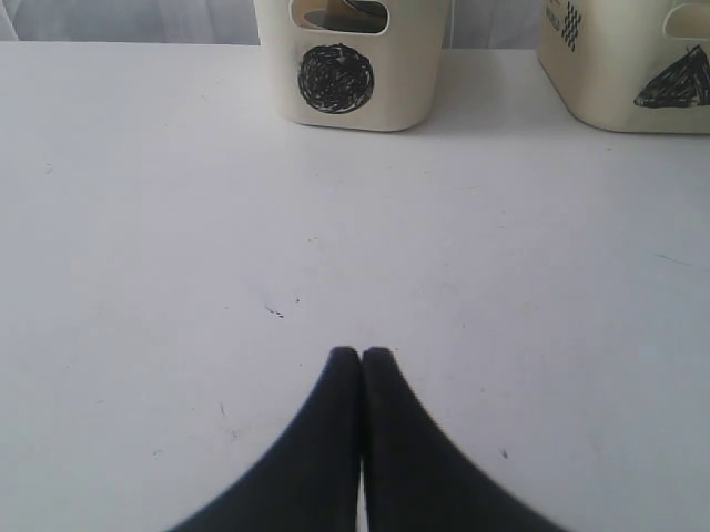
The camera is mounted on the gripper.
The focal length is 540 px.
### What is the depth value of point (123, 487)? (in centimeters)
24 centimeters, roughly.

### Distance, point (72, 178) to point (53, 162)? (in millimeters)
The distance is about 36 millimeters.

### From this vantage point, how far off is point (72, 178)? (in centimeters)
It's 44 centimeters away.

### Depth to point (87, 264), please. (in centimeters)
Its depth is about 36 centimeters.

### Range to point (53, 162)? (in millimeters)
459 millimeters from the camera.

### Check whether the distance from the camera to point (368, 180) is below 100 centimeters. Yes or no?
Yes

